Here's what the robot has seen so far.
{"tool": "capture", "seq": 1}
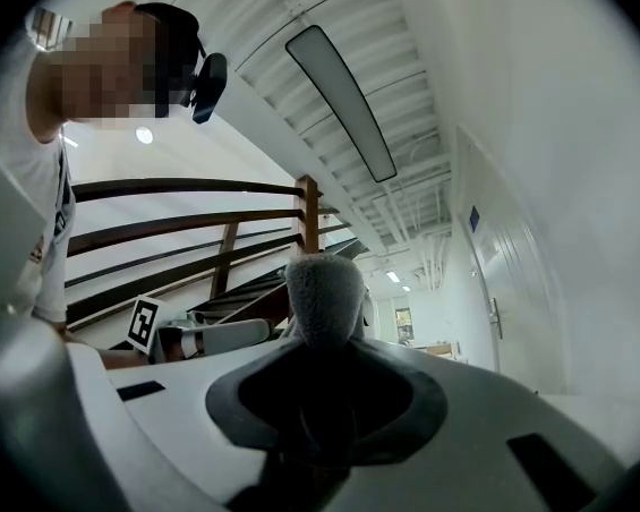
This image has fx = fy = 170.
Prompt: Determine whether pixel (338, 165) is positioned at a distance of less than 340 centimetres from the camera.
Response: yes

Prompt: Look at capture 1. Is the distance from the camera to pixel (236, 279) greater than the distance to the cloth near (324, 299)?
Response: yes

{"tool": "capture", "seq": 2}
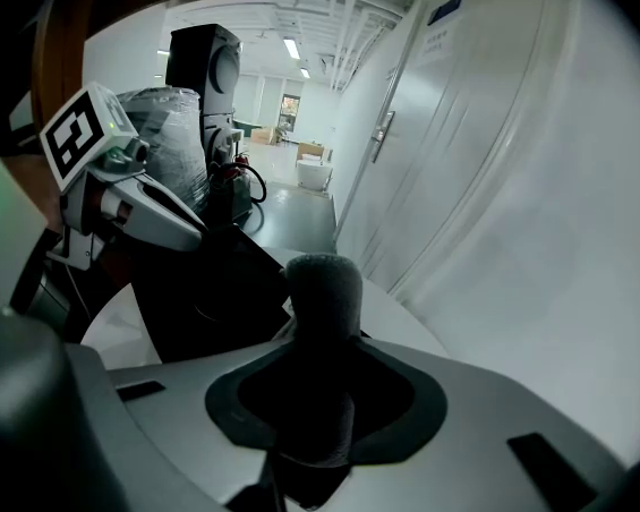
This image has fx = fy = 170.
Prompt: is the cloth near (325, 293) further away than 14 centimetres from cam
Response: no

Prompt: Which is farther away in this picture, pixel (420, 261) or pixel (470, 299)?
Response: pixel (420, 261)

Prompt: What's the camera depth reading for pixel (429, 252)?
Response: 43.1 centimetres

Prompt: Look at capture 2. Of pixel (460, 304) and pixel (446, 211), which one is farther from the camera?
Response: pixel (446, 211)

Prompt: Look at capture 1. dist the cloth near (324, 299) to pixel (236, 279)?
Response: 246.5 centimetres

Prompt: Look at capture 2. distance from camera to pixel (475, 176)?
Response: 29.7 centimetres

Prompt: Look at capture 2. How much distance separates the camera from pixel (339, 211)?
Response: 186.9 centimetres

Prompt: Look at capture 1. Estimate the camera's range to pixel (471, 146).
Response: 72.5 centimetres

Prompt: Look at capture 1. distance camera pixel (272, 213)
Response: 105.5 centimetres

